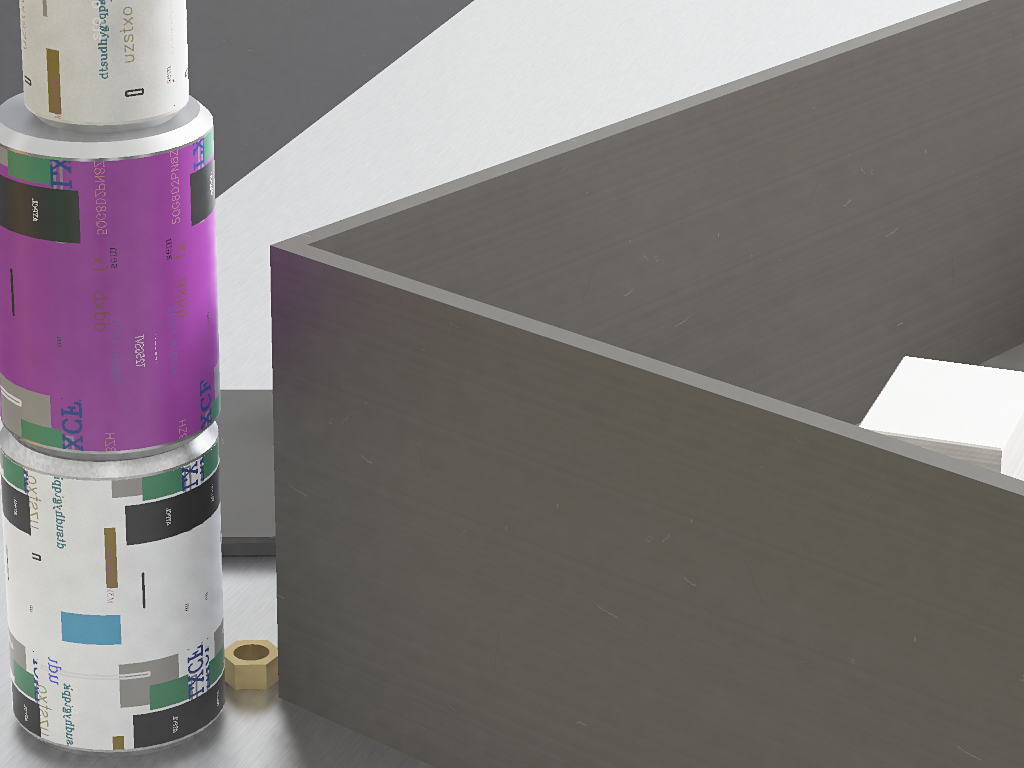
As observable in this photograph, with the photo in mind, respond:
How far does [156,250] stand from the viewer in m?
1.096

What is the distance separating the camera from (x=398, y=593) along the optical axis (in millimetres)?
1145

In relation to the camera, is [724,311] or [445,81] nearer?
[724,311]

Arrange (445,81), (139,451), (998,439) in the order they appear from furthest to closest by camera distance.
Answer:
(445,81) → (998,439) → (139,451)

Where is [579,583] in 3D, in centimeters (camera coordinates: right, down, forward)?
(2.2, 6.4, 108.5)

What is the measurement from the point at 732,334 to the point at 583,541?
28.0 cm

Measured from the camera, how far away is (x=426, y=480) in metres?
1.120

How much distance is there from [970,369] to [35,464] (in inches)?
14.90

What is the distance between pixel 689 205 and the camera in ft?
4.257

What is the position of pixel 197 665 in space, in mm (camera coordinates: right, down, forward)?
(-107, 96, 1161)

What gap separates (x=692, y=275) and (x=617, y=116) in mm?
519

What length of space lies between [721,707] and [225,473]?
0.359 metres

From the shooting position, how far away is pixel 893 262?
1.417 m

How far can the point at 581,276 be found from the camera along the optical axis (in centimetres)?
125.8

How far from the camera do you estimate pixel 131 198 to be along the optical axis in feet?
3.559

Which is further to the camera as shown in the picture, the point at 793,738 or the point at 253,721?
the point at 253,721

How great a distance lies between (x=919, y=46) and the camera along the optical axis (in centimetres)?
138.9
